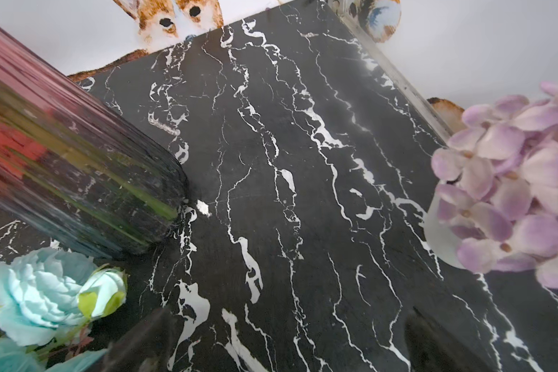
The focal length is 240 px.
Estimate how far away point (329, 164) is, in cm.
23.5
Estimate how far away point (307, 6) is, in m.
0.363
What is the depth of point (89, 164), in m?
0.144
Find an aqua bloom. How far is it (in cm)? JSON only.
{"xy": [36, 286], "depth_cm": 15.5}
